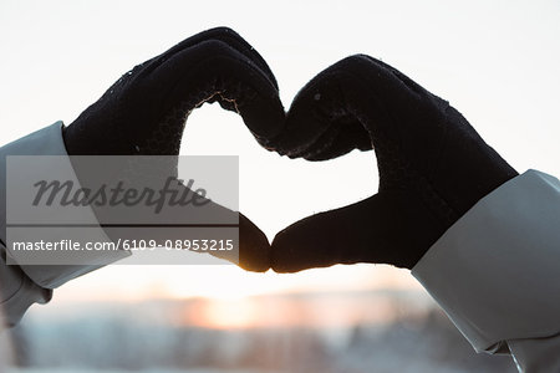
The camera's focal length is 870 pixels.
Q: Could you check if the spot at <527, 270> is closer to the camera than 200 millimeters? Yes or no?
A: no
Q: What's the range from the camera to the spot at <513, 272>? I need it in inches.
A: The depth of the spot at <513, 272> is 18.9 inches.
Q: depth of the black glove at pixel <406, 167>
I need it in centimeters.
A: From the viewpoint of this photo, the black glove at pixel <406, 167> is 52.6 centimeters away.
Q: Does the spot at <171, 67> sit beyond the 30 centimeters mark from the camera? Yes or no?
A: yes
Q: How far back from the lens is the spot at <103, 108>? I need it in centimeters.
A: In camera coordinates, the spot at <103, 108> has a depth of 54.2 centimeters.
